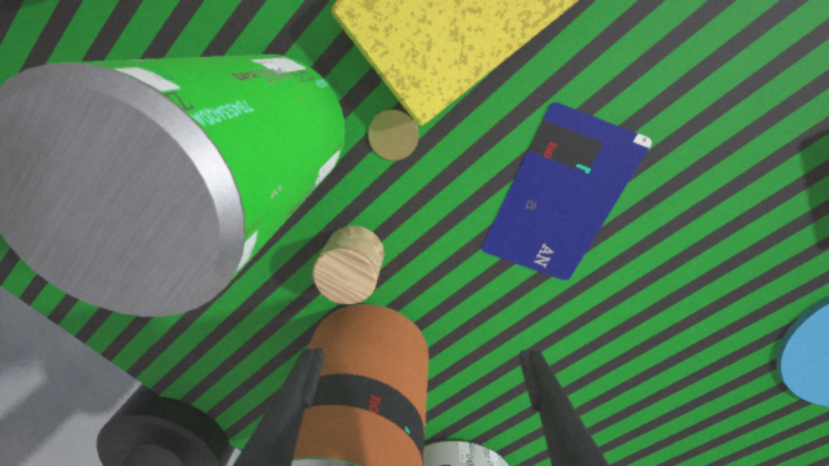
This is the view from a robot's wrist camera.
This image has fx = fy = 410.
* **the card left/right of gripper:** right
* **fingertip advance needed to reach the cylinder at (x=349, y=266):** 6.8 centimetres
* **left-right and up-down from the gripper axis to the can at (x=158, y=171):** left: 6.0 centimetres; up: 7.2 centimetres
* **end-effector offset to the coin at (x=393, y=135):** left: 1.5 centimetres; up: 4.8 centimetres; forward: 10.0 centimetres
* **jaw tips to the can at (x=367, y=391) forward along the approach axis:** 2.4 centimetres
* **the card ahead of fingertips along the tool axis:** 9.5 centimetres
